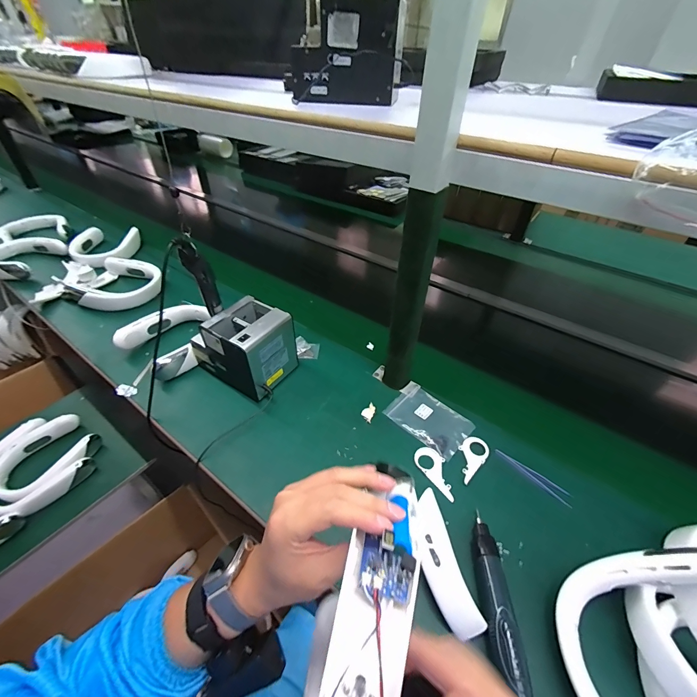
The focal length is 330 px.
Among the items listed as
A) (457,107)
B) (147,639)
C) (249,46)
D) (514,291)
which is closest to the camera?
(147,639)

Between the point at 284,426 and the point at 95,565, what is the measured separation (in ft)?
2.15

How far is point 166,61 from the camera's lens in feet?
3.60

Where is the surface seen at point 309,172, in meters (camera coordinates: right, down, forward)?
(-0.182, -0.828, 1.544)

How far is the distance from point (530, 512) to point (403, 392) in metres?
0.29

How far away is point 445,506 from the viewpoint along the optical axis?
523mm

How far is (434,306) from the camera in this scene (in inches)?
53.45

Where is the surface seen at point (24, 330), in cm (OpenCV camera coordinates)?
(-131.9, -7.5, 133.6)

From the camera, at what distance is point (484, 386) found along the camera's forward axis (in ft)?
4.05

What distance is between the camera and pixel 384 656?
0.612 ft

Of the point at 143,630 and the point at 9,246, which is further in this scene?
the point at 9,246

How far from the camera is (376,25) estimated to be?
0.52 meters

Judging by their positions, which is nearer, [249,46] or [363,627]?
[363,627]

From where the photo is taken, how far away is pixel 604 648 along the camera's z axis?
15.96 inches

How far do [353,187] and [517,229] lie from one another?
76.7cm

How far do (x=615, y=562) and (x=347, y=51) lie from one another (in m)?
0.83

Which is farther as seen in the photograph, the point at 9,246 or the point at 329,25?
the point at 9,246

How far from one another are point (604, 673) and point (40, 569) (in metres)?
1.42

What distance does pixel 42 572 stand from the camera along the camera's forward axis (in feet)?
3.30

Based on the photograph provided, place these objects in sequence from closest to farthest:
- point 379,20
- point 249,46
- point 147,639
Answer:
1. point 147,639
2. point 379,20
3. point 249,46

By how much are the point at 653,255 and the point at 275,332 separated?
138.8 centimetres

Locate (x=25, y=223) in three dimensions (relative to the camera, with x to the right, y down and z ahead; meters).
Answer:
(-1.157, -0.447, 1.174)

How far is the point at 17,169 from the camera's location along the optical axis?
4.954ft
